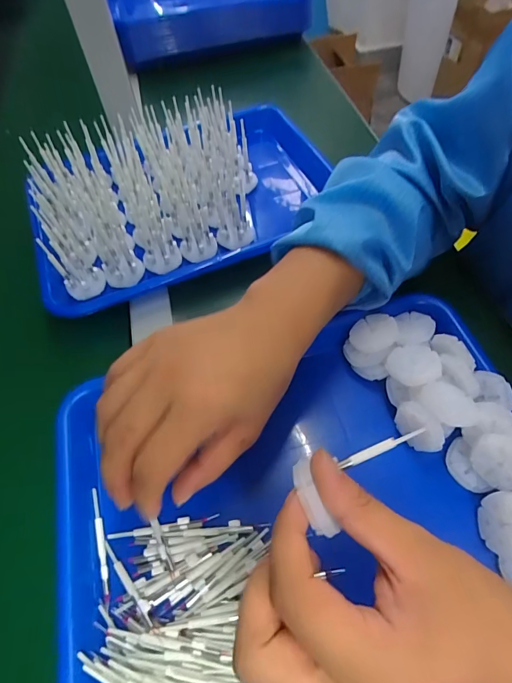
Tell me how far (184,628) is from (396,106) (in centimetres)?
233.7

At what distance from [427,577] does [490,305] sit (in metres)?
0.298

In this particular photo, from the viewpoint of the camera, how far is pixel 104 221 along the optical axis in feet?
1.392

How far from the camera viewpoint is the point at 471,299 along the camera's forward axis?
15.69 inches

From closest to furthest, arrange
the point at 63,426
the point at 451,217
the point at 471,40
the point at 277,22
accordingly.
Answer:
the point at 63,426
the point at 451,217
the point at 277,22
the point at 471,40

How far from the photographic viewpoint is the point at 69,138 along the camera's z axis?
43.0cm

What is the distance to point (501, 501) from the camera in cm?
25.6

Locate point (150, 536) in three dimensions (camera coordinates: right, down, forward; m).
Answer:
(-0.072, 0.134, 0.273)

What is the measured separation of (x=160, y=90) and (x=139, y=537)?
0.752 m

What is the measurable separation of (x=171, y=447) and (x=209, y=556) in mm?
96

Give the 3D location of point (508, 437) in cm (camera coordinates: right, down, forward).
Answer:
(16.5, 6.3, 26.1)

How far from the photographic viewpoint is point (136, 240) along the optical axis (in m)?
0.428

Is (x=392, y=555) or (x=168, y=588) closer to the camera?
(x=392, y=555)

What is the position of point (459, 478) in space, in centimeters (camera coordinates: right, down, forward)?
(14.3, 9.7, 28.1)

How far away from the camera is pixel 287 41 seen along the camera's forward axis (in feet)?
2.279

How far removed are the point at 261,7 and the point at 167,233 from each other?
0.477 meters

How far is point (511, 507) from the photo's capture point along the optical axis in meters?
0.249

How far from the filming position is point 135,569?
264 millimetres

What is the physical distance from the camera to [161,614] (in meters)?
0.249

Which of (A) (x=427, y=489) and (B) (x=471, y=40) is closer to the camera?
(A) (x=427, y=489)

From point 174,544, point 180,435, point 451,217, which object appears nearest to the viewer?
point 180,435

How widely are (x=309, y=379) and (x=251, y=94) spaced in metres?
0.631

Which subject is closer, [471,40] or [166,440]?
[166,440]
